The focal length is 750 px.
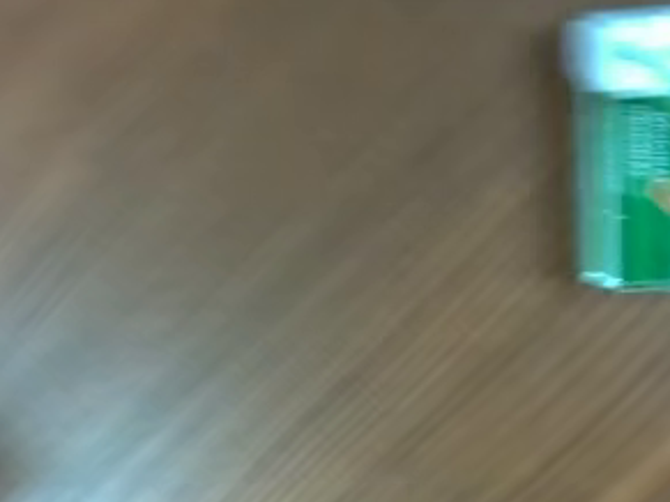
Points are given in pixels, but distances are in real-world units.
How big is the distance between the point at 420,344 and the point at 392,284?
0.025 m

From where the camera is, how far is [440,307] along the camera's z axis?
10.94 inches

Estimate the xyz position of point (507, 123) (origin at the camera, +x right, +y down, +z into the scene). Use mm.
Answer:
(62, -46, 269)

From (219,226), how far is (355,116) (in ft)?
0.215

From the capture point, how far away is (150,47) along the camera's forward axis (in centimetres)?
28.3

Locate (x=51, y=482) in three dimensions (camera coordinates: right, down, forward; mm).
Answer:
(-116, 95, 305)

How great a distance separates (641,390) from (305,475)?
0.133m

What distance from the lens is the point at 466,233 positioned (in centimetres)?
27.4

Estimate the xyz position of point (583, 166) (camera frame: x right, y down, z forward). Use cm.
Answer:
(9.0, -3.0, 26.6)

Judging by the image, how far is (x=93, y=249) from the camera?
0.963ft

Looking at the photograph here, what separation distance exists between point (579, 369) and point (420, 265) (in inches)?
2.80

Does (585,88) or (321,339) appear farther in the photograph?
(321,339)

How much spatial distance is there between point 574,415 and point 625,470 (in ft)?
0.096

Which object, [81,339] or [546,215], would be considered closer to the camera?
[546,215]

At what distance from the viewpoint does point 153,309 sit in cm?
29.3

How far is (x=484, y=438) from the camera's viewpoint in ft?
0.919

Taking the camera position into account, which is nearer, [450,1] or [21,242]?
[450,1]

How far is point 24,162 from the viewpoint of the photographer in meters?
0.294

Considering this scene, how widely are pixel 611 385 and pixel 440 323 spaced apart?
0.068 m

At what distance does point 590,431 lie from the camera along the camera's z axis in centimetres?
27.4

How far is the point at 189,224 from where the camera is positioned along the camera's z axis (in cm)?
28.8
